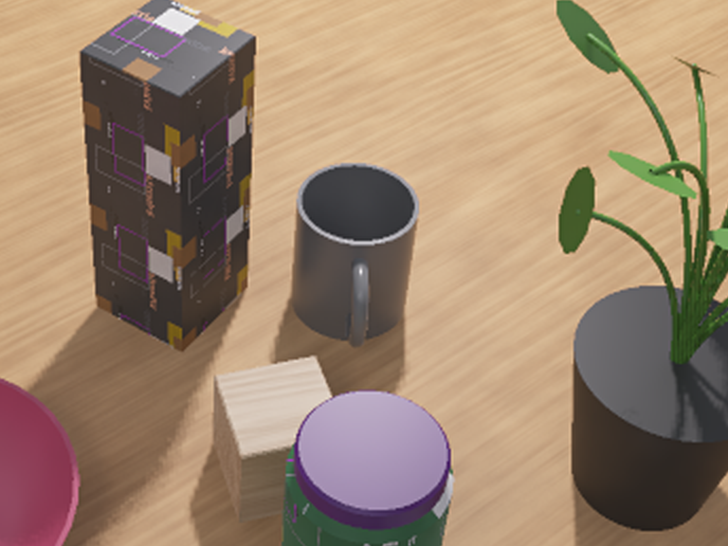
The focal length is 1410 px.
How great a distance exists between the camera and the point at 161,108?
761 mm

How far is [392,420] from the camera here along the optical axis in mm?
713

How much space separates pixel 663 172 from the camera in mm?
625

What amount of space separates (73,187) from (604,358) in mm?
415

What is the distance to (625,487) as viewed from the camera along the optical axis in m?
0.791

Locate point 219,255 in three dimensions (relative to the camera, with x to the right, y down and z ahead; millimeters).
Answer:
(-90, -11, 875)

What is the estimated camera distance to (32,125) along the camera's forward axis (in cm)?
103.7

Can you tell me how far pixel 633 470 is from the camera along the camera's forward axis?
77.5cm

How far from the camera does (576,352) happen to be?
2.548ft

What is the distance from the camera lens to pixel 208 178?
0.818m

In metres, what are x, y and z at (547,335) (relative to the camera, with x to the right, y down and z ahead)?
(0.120, 0.041, 0.927)
